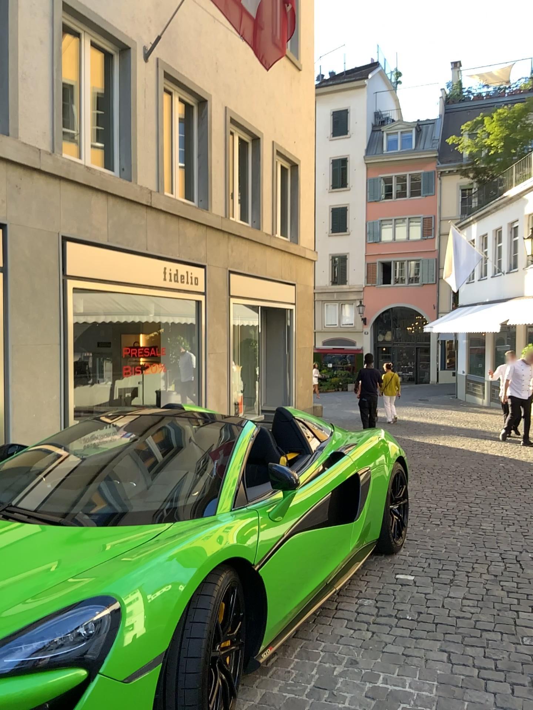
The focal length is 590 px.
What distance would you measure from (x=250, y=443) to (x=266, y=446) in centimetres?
8

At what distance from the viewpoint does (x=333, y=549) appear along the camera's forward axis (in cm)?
329

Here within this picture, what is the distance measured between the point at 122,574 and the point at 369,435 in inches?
103

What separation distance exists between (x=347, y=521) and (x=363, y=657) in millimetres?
873

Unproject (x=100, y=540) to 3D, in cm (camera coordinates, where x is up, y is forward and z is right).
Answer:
(-71, 217, -61)

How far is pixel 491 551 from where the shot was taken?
14.6 feet

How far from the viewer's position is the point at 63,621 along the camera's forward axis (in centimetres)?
179

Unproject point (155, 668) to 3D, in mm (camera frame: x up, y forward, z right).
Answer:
(-1018, 1873, -348)

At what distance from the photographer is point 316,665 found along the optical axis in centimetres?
274

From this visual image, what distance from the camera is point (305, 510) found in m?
3.02

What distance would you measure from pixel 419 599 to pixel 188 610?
6.48ft

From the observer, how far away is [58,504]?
8.15ft

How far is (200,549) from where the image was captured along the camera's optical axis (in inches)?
84.4

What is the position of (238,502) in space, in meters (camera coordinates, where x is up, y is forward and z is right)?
(-0.70, 2.66, -0.12)

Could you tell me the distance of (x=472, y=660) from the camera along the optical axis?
278cm

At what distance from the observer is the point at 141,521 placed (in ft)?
7.70
